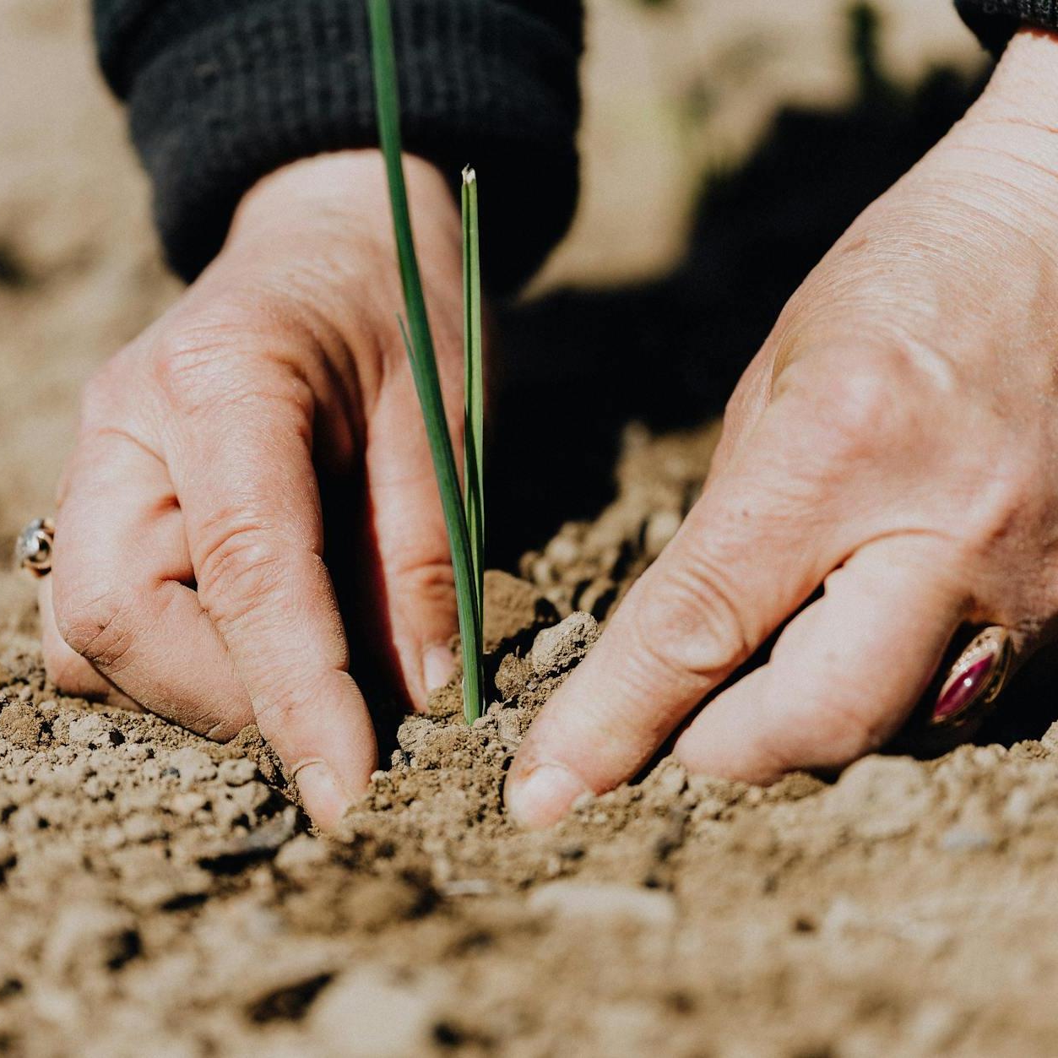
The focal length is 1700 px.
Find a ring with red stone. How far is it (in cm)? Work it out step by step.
Pixel: (973, 677)
Endpoints: (936, 726), (1005, 629)
Apparent span = sqrt((1005 - 936)^2 + (726 - 629)^2) = 119 px
True span ≈ 1.8 cm
Depth = focal length * true span / apparent span = 1700 * 1.8 / 119 = 25.7 cm
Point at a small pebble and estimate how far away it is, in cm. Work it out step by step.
Pixel: (604, 903)
Endpoints: (529, 897), (675, 909)
Apparent span = sqrt((675 - 529)^2 + (909 - 897)^2) = 146 px
True span ≈ 2.0 cm
Depth = focal length * true span / apparent span = 1700 * 2.0 / 146 = 23.3 cm
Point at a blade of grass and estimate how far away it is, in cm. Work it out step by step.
Pixel: (473, 375)
Endpoints: (467, 169), (480, 626)
Apparent span = sqrt((480 - 467)^2 + (626 - 169)^2) = 457 px
True span ≈ 7.5 cm
Depth = focal length * true span / apparent span = 1700 * 7.5 / 457 = 27.9 cm
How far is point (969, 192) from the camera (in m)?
0.290
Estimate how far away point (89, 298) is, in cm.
54.0
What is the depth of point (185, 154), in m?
0.380
